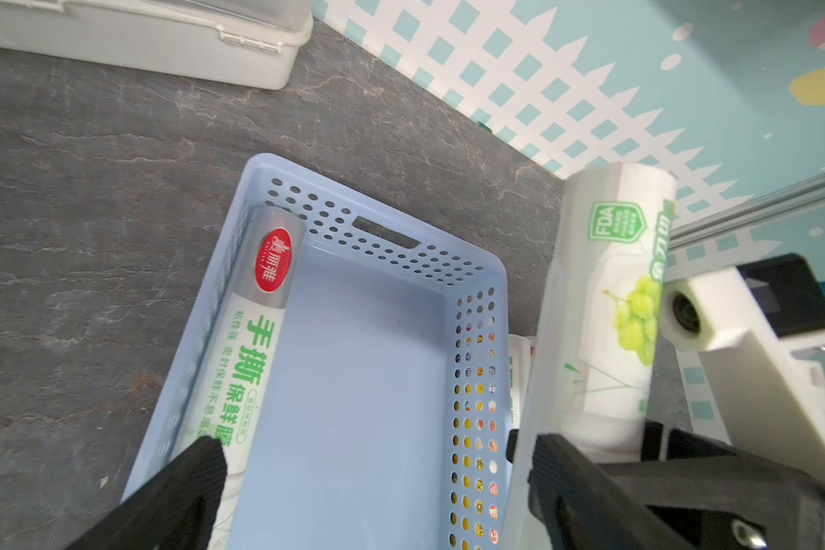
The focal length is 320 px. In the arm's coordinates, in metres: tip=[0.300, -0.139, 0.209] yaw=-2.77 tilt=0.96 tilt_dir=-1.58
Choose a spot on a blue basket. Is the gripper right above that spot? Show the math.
Blue basket: at (377, 452)
Where the gripper would land: (261, 433)
Offset right in the image ≈ 0.103 m
Offset up in the image ≈ -0.017 m
Image right, in the arm's axes = (cos(yaw), sin(yaw)) = (cos(-2.77), sin(-2.77)) = (-0.932, -0.363)
Image up, in the arm's axes = (-sin(yaw), cos(yaw)) = (0.363, -0.932)
Move = offset right × image right + offset up × image up = 0.103 × (-0.932, -0.363) + (-0.017) × (0.363, -0.932) = (-0.102, -0.022) m
Target = tip + move = (0.300, -0.139) + (-0.102, -0.022) = (0.198, -0.161) m
Length of the move = √((-0.102)² + (-0.022)²) = 0.104 m
Lined up (within 0.02 m)? 0.104 ≥ 0.02, so no
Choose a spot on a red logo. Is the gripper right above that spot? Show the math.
Red logo: at (272, 263)
Where the gripper would land: (261, 433)
Offset right in the image ≈ -0.014 m, after correcting for the viewing angle (in raw pixels, the point is right of the landing spot)
Offset up in the image ≈ 0.115 m
Image right, in the arm's axes = (cos(yaw), sin(yaw)) = (cos(-2.77), sin(-2.77)) = (-0.932, -0.363)
Image up, in the arm's axes = (-sin(yaw), cos(yaw)) = (0.363, -0.932)
Move = offset right × image right + offset up × image up = -0.014 × (-0.932, -0.363) + 0.115 × (0.363, -0.932) = (0.055, -0.102) m
Target = tip + move = (0.300, -0.139) + (0.055, -0.102) = (0.355, -0.241) m
Length of the move = √(0.055² + (-0.102)²) = 0.116 m
Lined up (within 0.02 m)? 0.116 ≥ 0.02, so no
